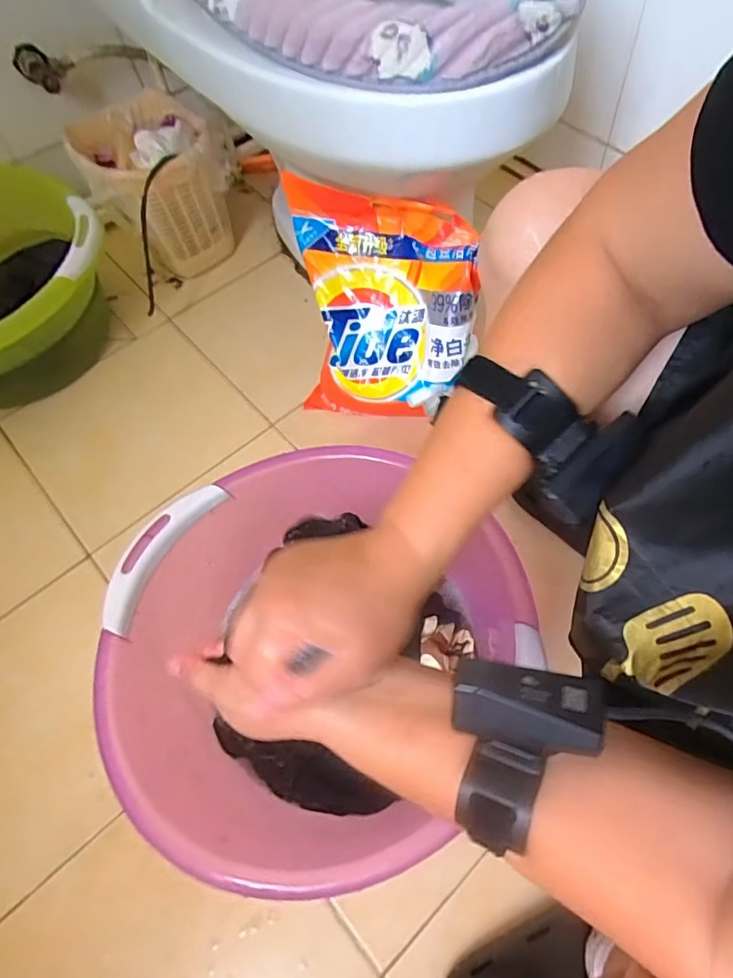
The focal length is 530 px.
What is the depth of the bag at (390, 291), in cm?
70.8
